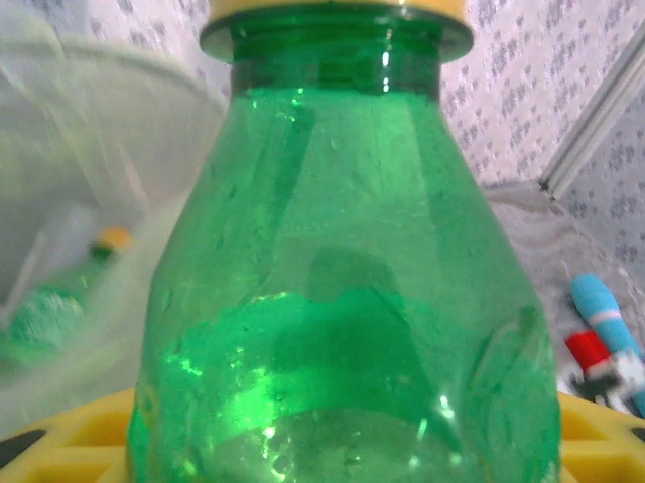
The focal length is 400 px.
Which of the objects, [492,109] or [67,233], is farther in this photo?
[492,109]

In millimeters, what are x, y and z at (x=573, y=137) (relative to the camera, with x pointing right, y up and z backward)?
(452, 192, -718)

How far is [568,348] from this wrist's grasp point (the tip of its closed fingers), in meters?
0.514

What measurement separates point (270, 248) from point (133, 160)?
0.275m

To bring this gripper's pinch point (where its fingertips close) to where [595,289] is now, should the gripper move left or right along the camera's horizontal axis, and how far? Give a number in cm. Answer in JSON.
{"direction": "right", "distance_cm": 35.3}

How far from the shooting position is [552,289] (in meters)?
0.563

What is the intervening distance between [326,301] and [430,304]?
0.055 feet

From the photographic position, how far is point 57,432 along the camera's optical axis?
0.063 meters

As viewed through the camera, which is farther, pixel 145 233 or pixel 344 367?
pixel 145 233

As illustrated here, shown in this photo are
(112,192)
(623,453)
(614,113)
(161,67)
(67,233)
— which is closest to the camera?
(623,453)

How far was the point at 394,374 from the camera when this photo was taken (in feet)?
0.193

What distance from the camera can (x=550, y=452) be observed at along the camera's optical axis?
56 millimetres

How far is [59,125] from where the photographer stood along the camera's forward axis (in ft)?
0.927

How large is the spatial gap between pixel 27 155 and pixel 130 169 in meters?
0.076

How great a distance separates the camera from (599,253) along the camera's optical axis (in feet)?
2.084

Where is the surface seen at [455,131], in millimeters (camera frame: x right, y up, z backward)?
(197, 171, -608)

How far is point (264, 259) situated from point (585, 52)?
2.356 ft

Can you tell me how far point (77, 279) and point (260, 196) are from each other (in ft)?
0.717

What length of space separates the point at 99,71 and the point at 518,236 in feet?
1.972

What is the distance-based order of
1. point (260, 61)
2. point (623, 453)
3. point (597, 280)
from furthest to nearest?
1. point (597, 280)
2. point (260, 61)
3. point (623, 453)

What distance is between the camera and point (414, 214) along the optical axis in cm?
6.9

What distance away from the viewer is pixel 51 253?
277mm

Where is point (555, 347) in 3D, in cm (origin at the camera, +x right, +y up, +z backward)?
(28.8, -13.3, -49.3)

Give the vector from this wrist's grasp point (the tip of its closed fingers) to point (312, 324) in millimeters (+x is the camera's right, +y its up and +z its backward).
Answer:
(-4, 22, 31)

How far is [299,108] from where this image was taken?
0.075m

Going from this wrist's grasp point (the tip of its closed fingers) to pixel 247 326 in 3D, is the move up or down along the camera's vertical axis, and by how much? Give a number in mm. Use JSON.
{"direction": "up", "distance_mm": 22}

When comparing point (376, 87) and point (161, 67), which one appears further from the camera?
point (161, 67)
